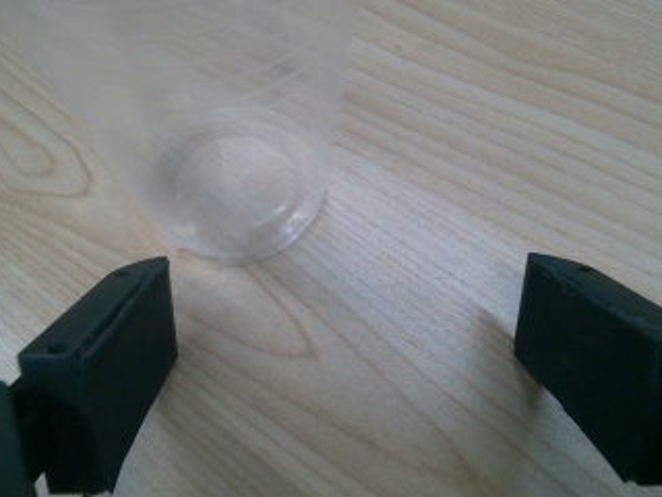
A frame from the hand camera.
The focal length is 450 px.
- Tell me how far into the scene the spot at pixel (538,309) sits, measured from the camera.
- Around 8.2 cm
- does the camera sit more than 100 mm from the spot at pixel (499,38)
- Yep
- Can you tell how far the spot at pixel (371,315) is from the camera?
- Around 10.4 cm
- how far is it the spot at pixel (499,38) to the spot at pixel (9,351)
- Around 16.9 cm
